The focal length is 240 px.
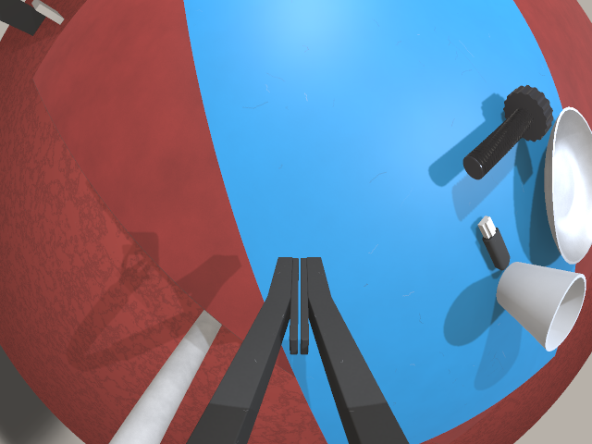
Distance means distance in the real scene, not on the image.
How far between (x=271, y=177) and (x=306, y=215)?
0.115ft

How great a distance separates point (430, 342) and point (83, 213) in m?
1.435

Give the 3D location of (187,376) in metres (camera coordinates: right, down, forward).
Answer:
(-0.284, 0.405, 0.497)

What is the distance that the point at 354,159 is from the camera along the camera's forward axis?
15.8 centimetres

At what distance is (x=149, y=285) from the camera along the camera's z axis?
0.955 meters

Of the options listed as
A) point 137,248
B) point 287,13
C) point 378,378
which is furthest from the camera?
point 137,248

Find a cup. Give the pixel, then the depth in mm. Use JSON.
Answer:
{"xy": [541, 300], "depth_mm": 110}

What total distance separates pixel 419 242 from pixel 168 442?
229.9 cm

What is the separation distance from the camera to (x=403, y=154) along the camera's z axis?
15.7 cm

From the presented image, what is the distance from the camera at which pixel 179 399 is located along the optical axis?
1.404 ft

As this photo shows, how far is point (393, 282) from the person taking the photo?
0.170 meters

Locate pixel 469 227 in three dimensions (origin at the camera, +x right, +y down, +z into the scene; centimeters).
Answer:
(14.3, 0.4, 16.4)

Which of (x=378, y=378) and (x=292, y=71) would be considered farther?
(x=378, y=378)

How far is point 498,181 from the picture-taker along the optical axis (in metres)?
0.158

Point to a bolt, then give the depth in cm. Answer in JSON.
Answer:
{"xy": [511, 129], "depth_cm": 12.2}

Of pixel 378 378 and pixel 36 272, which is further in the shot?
pixel 36 272

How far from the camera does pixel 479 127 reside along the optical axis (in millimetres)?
152

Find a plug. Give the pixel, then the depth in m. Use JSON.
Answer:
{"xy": [494, 243], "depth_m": 0.153}

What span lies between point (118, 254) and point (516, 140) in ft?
4.349

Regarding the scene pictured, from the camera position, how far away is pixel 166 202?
163mm

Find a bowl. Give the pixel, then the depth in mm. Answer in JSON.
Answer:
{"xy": [563, 186], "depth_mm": 153}
